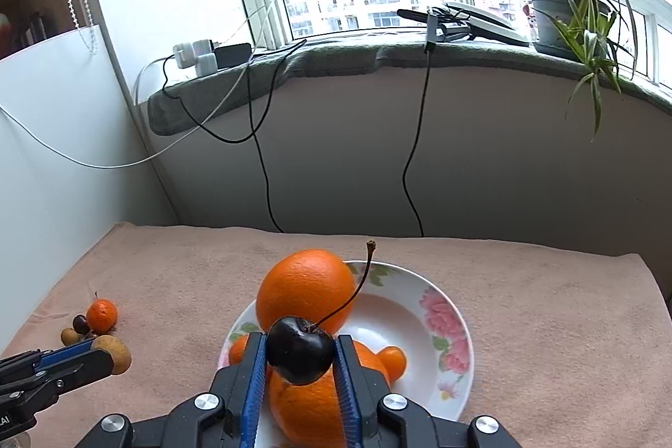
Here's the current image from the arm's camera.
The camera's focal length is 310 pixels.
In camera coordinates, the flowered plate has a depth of 8 in.
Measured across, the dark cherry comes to 1 in.
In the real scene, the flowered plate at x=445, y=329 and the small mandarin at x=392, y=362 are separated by 2 in, point to point.
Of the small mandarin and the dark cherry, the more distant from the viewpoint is the small mandarin.
